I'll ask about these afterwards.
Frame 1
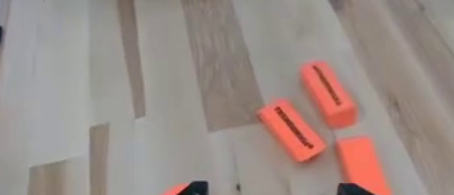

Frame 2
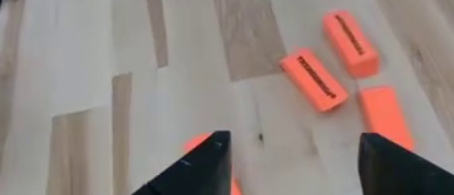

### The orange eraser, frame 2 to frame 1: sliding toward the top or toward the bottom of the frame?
toward the bottom

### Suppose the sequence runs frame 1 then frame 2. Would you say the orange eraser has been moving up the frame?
yes

